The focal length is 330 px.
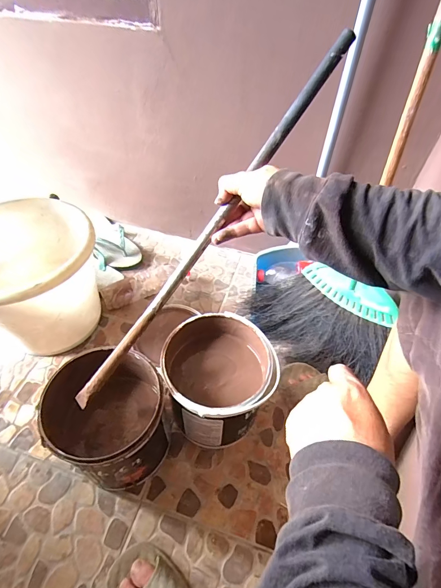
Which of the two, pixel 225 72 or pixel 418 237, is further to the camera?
pixel 225 72

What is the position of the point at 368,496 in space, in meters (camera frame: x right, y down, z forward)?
(0.088, 0.121, 0.199)

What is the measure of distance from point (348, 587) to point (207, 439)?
0.445 metres

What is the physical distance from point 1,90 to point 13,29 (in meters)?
0.154

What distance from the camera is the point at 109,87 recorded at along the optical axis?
77.8 centimetres

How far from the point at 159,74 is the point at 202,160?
208mm

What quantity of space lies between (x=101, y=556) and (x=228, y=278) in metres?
0.647

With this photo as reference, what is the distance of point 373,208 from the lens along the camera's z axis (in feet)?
1.019

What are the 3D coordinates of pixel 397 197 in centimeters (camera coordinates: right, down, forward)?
(16.3, -8.9, 30.6)

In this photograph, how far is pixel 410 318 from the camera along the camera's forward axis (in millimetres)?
437

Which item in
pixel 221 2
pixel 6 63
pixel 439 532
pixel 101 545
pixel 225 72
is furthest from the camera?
pixel 6 63

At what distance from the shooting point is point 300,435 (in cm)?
26.7

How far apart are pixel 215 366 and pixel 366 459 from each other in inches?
15.44

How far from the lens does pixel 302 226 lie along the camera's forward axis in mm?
335

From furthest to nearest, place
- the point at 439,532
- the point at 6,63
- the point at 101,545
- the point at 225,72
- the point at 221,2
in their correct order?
the point at 6,63 → the point at 225,72 → the point at 221,2 → the point at 101,545 → the point at 439,532

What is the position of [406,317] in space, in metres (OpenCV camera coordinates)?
(0.247, 0.031, 0.444)

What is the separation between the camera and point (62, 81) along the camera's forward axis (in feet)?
2.656

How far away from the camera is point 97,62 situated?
2.461 feet

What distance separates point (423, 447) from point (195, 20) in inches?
31.30

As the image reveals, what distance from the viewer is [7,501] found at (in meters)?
0.567

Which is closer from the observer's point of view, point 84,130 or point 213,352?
point 213,352

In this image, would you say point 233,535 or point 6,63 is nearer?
point 233,535

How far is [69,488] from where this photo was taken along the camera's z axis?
578 millimetres
